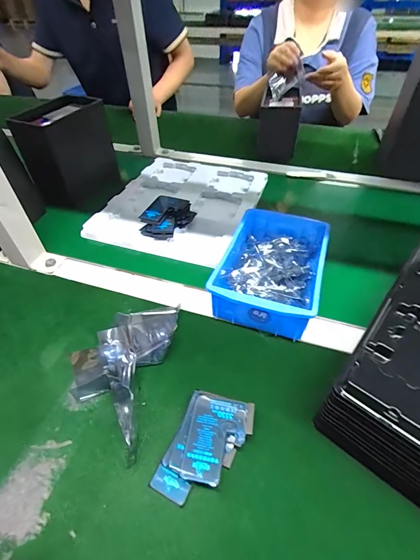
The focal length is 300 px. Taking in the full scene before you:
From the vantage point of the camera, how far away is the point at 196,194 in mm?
625

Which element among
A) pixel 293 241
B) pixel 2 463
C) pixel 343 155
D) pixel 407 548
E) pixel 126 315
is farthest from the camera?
pixel 343 155

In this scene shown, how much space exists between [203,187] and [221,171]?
9.2 centimetres

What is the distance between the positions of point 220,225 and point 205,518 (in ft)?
1.404

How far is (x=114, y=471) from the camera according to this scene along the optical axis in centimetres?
28.3

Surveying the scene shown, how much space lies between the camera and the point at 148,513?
260 millimetres

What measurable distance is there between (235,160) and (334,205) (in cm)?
26.1

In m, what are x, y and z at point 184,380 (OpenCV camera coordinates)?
(-0.030, 0.118, 0.350)

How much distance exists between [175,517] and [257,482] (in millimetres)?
78

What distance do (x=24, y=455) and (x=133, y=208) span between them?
1.435 feet

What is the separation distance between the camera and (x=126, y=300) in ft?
1.420

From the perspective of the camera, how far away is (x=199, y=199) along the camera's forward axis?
618 millimetres

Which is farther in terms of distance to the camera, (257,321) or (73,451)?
(257,321)

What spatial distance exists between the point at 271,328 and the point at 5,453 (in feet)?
1.033

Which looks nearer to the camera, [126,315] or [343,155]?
[126,315]

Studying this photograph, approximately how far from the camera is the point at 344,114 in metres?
0.956

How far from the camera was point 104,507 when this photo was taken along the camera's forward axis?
263 mm

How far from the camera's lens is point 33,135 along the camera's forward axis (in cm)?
50.6

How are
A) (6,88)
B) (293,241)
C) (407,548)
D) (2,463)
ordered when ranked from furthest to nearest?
1. (6,88)
2. (293,241)
3. (2,463)
4. (407,548)

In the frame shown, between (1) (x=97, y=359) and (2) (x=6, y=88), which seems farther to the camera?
(2) (x=6, y=88)

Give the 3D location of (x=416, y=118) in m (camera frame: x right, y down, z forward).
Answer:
(0.416, -0.325, 0.602)

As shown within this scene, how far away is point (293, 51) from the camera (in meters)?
0.733

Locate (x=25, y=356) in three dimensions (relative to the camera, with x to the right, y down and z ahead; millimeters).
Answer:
(-228, 95, 368)
